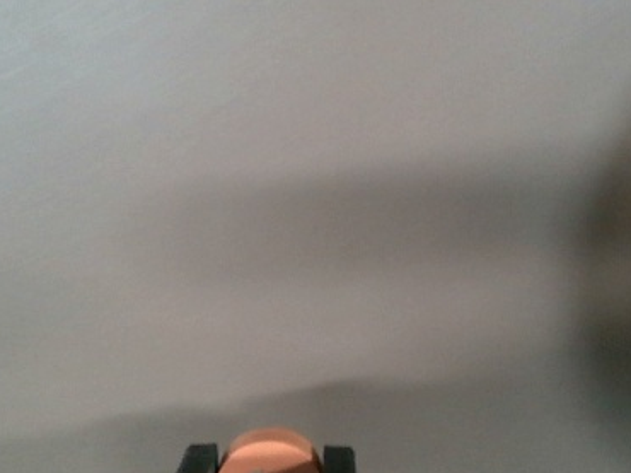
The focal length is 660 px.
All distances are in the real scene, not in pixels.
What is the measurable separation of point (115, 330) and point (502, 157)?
5.02 inches

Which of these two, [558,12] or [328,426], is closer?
[558,12]

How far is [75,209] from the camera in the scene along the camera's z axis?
0.194 metres

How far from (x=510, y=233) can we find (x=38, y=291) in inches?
5.65

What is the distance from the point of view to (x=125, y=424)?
0.206 m

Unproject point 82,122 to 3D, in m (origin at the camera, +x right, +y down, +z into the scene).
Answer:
(-0.067, -0.033, 0.189)

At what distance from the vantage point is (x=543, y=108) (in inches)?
7.61

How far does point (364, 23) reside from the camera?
7.39 inches

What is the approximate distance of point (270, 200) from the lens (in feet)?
0.642

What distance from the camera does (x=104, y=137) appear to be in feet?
0.625

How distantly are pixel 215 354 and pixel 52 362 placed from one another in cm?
5.0

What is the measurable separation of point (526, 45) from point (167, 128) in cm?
10.6

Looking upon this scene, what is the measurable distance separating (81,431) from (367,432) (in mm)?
91

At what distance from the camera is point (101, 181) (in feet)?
0.632

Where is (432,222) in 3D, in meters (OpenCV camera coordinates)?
(0.035, -0.004, 0.199)

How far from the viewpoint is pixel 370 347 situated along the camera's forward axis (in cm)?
20.5

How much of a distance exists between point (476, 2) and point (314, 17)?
0.152 feet

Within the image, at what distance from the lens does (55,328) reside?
200mm

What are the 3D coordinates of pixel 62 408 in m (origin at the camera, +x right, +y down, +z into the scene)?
(-0.079, 0.054, 0.205)
